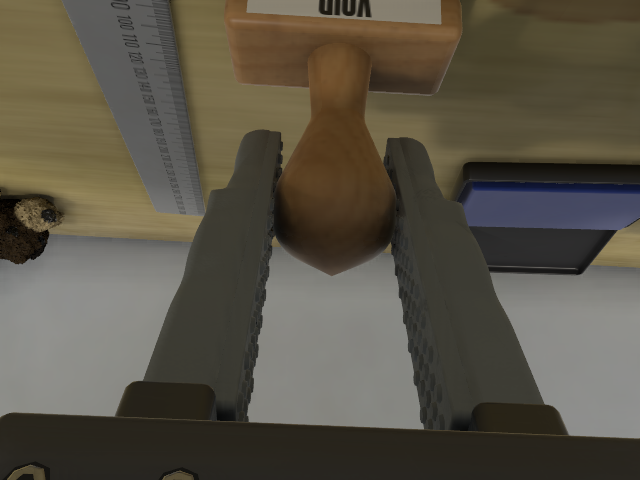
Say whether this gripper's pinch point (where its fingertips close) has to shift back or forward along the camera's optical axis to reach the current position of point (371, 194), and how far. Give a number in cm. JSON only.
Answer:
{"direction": "back", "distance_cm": 3.9}

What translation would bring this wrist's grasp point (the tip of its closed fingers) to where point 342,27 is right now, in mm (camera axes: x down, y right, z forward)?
(-30, 2, -25)

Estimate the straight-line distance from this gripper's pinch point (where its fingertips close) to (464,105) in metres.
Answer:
0.091

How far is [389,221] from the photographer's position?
0.431 feet

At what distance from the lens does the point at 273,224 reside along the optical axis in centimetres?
13.6

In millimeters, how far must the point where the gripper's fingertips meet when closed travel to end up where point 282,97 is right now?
76

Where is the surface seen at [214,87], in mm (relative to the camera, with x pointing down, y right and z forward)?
(-62, -43, 226)

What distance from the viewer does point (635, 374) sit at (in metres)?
0.446

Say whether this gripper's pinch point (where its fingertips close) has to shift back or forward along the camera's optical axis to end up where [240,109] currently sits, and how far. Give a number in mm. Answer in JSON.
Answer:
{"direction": "forward", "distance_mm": 76}

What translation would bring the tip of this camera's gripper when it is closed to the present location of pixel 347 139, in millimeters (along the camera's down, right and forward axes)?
(0, 3, -33)

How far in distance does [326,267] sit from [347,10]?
0.066m

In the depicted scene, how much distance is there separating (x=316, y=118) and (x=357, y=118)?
1.0 cm

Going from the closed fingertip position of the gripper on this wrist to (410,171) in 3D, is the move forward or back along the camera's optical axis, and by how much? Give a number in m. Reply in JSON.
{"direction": "back", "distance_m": 0.024}

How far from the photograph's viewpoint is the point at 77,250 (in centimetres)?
45.7

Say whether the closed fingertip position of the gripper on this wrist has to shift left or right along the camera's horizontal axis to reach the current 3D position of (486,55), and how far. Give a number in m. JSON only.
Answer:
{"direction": "right", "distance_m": 0.055}

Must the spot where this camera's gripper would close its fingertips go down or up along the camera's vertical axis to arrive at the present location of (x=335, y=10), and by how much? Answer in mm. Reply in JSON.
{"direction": "up", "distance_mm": 34}

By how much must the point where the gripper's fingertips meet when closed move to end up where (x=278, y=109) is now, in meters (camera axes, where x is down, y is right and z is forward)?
(-0.033, -0.022, 0.074)

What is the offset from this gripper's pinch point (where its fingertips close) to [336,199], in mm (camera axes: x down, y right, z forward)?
(15, 0, -42)

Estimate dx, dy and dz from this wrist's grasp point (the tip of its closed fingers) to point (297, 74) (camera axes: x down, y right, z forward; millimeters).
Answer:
(-24, -10, -7)
